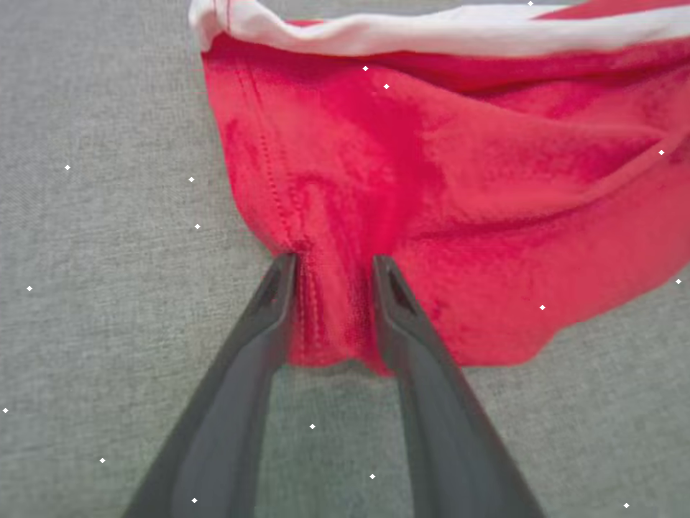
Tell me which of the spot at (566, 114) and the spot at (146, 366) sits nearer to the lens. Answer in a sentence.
Of the spot at (566, 114) and the spot at (146, 366), the camera is closer to the spot at (146, 366).
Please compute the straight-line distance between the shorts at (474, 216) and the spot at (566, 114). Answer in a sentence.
The shorts at (474, 216) and the spot at (566, 114) sit about 6.7 cm from each other.
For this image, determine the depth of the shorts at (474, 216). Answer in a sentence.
The photo places the shorts at (474, 216) at a depth of 11.4 cm.
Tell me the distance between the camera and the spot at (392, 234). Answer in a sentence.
Looking through the camera, the spot at (392, 234) is about 11.7 cm away.
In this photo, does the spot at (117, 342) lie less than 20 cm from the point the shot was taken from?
Yes
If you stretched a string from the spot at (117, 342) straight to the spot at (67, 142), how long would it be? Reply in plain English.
Straight-line distance, the spot at (117, 342) to the spot at (67, 142): 8.2 cm.
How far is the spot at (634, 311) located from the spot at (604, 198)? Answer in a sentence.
The spot at (634, 311) and the spot at (604, 198) sit about 4.1 cm from each other.
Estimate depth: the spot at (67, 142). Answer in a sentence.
The distance from the camera to the spot at (67, 142) comes out to 12.3 cm.
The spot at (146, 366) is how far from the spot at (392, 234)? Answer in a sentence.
The vector from the spot at (392, 234) to the spot at (146, 366) has a length of 8.6 cm.
